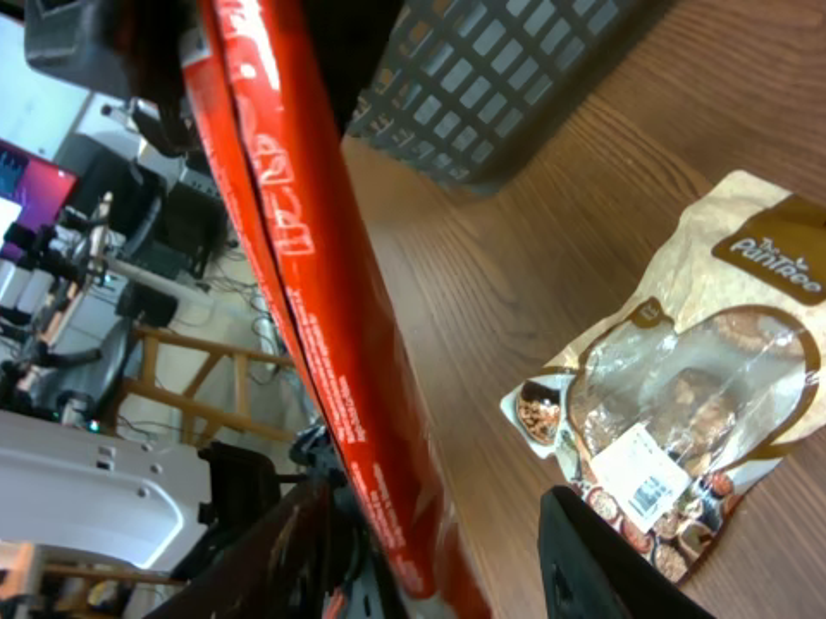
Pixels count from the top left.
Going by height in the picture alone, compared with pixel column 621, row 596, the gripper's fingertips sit higher.
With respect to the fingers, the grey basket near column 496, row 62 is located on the right.
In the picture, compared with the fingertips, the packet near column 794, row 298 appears higher.
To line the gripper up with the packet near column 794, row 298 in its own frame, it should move 18.1 cm right and 4.3 cm down.
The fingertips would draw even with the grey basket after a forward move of 40.2 cm.
